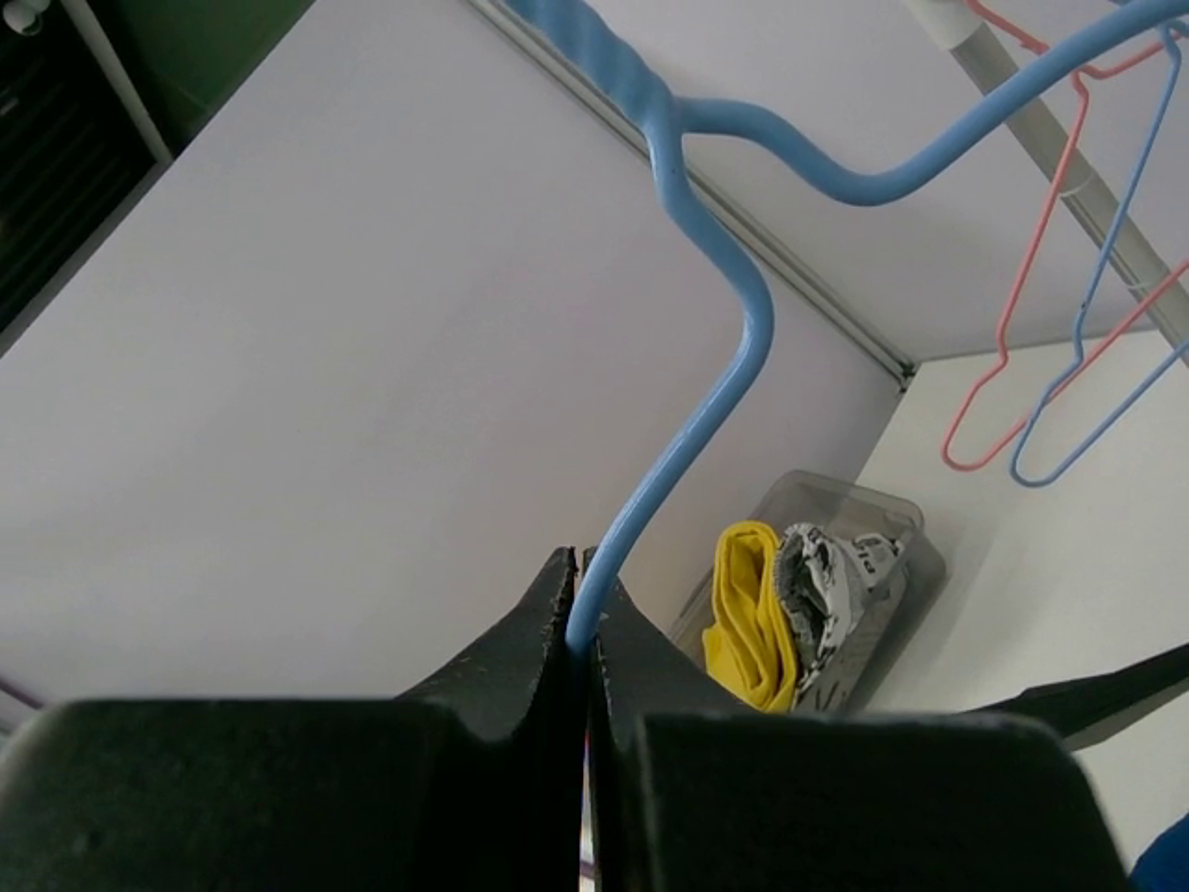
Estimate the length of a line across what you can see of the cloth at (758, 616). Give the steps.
True span ≈ 7.7 cm
Edges: (713, 623), (785, 613)
Span in the image = sqrt((785 - 713)^2 + (623 - 613)^2) = 73 px
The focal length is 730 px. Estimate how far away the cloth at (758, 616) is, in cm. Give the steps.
Distance from the camera = focal length * true span / span in the image = 730 * 7.7 / 73 = 77.0 cm
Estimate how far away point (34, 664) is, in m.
0.779
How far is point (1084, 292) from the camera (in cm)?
78.4
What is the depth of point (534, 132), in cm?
94.5
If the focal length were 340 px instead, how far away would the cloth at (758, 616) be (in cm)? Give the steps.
Distance from the camera = focal length * true span / span in the image = 340 * 7.7 / 73 = 35.9 cm
